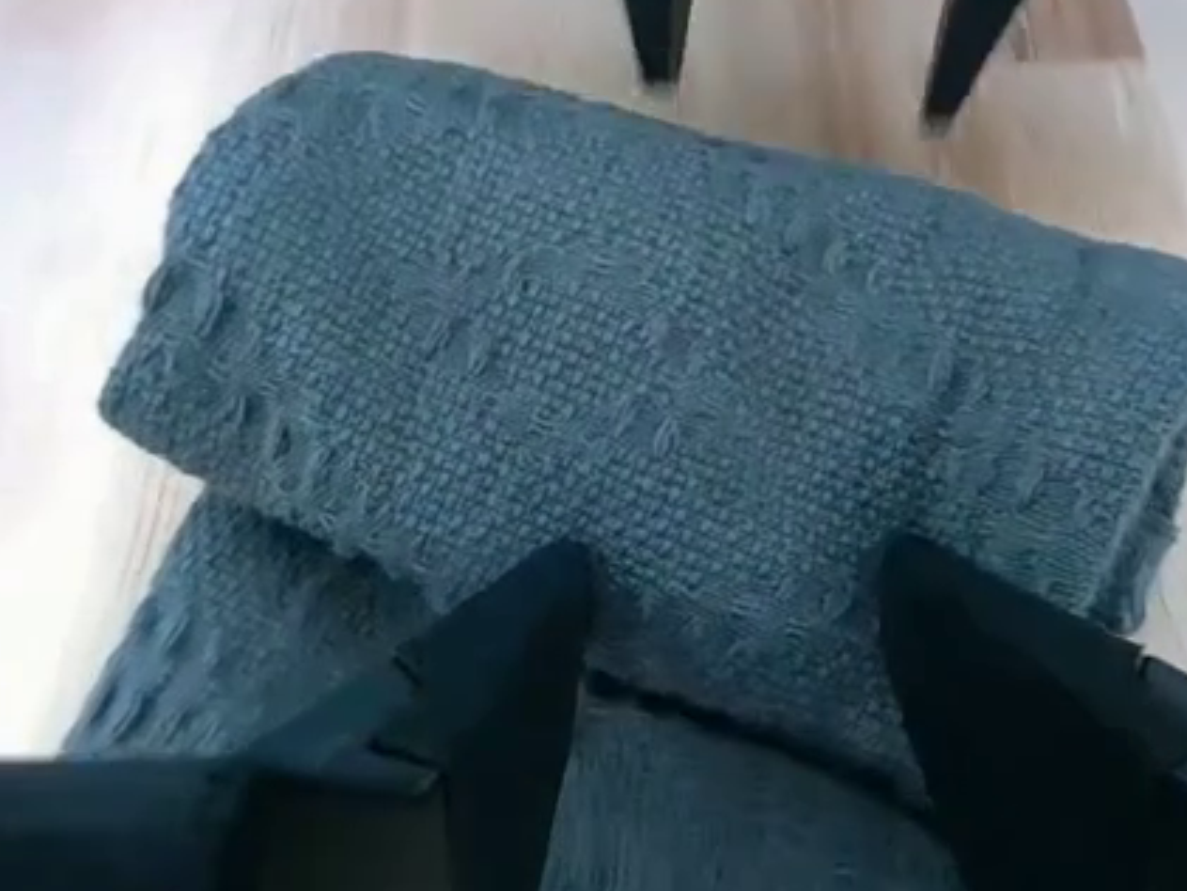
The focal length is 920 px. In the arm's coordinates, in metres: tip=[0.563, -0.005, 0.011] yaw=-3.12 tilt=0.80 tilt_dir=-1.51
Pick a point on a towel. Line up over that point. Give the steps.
Towel: pixel (683, 396)
Spot straight below the gripper: (746, 591)
Offset right in the image ≈ -0.008 m
Offset up in the image ≈ 0.021 m
Image right, in the arm's axes = (cos(yaw), sin(yaw)) = (cos(-3.12), sin(-3.12)) = (-1.000, -0.022)
Image up, in the arm's axes = (-sin(yaw), cos(yaw)) = (0.022, -1.000)
Move = offset right · image right + offset up · image up = -0.008 · (-1.000, -0.022) + 0.021 · (0.022, -1.000) = (0.008, -0.021) m
Target = tip + move = (0.563, -0.005) + (0.008, -0.021) = (0.571, -0.026) m
Distance to move = √(0.008² + (-0.021)²) = 0.022 m
Lined up before moving (within 0.02 m)? 0.022 ≥ 0.02, so no
